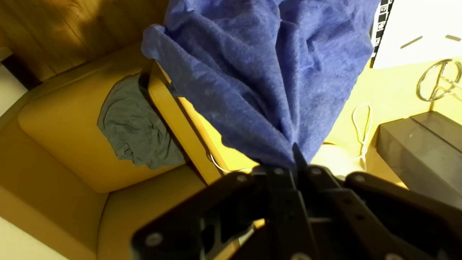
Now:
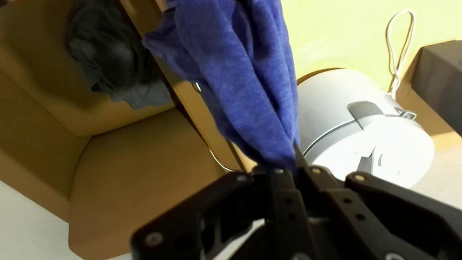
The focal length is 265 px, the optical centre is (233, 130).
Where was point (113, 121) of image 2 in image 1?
[132, 179]
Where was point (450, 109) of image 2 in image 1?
[404, 173]
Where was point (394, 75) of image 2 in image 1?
[362, 143]
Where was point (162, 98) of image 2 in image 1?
[176, 159]
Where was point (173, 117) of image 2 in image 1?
[184, 173]
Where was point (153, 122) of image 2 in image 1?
[167, 178]
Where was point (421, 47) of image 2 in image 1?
[379, 125]
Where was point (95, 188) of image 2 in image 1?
[119, 241]
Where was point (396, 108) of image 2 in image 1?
hidden
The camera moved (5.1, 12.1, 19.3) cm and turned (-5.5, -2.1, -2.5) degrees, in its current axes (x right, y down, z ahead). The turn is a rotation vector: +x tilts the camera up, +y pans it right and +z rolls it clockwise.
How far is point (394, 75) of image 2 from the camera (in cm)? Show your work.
Same point in image 1: (362, 143)
Lens distortion: small
With the camera's turn undone = (362, 143) rotated by (5.5, 2.1, 2.5) degrees = (374, 123)
Parallax in y = 123 - 75 = 48 px
Pixels from centre = 123 - 130 = -7 px
Depth = (focal length × move down - pixels from centre × move ahead) / parallax = (265 × 12.1 - (-7) × 19.3) / 48 = (3206.5 - (-135.1)) / 48 = 3341.6 / 48 = 69.6 cm
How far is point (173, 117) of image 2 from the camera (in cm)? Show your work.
Same point in image 1: (184, 173)
Lens distortion: small
With the camera's turn undone = (184, 173) rotated by (5.5, 2.1, 2.5) degrees = (193, 145)
Parallax in y = 145 - 117 = 28 px
Pixels from centre = 145 - 130 = 15 px
Depth = (focal length × move down - pixels from centre × move ahead) / parallax = (265 × 12.1 - 15 × 19.3) / 28 = (3206.5 - 289.5) / 28 = 2917 / 28 = 104.2 cm
